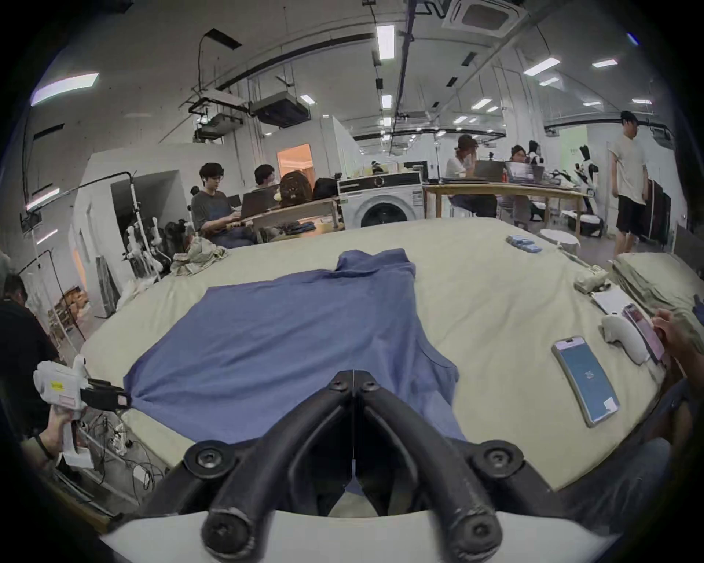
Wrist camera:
### Need depth of the spot at column 280, row 140 from the camera. Use metres.
5.2

### Please tell me the depth of the spot at column 364, row 188 as seen from the camera. Use metres.
1.3

### please estimate depth for the spot at column 387, row 293
Use metres.
0.4

### Can you tell how far the spot at column 269, row 233 is from the camera in metres?
2.0

